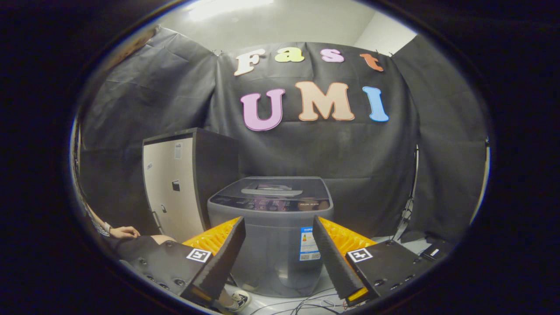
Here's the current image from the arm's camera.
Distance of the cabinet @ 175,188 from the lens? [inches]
around 13.8 inches
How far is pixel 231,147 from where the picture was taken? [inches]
around 22.7 inches
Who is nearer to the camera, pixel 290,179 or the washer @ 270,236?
the washer @ 270,236
